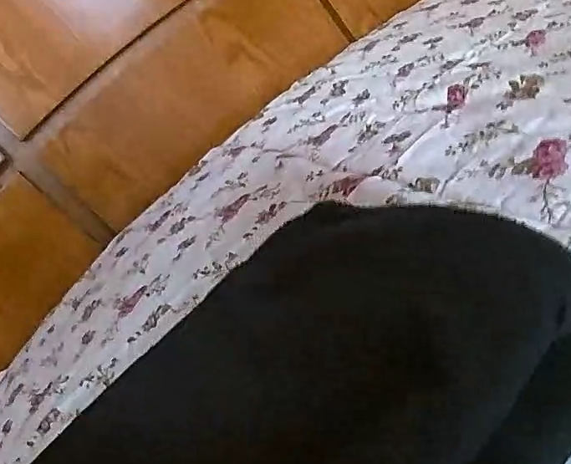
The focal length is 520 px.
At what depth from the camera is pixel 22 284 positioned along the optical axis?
0.538 metres

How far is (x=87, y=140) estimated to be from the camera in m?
0.546

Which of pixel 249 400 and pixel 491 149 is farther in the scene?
pixel 491 149

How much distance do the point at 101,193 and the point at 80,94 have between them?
0.391 feet

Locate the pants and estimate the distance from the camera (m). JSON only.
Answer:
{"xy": [259, 392], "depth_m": 0.144}

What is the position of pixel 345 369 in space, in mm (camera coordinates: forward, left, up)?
(130, -16, -36)

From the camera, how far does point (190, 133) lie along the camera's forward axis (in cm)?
59.3

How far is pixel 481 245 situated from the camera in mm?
137

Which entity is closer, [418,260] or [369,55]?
[418,260]

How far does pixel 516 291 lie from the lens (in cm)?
11.6

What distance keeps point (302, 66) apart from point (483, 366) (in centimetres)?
58.2

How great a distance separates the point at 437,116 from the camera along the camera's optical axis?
0.305 metres

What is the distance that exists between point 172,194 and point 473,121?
1.085ft

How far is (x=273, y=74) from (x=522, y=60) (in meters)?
0.365

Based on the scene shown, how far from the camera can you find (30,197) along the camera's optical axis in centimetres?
52.9

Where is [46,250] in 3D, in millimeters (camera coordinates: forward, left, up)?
(546, 270, -7)

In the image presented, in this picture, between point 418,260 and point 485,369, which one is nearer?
point 485,369

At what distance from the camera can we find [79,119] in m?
0.539
